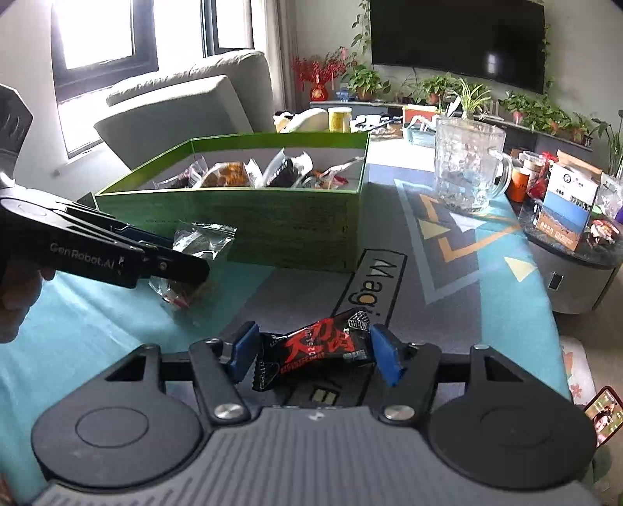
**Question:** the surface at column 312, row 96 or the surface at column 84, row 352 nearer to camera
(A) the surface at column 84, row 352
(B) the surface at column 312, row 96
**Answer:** (A)

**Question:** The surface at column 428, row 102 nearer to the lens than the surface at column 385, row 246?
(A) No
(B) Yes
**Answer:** (A)

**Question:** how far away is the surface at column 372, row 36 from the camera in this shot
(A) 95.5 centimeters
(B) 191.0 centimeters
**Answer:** (B)

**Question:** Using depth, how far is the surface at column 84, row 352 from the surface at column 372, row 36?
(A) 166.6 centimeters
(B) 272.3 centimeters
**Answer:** (B)

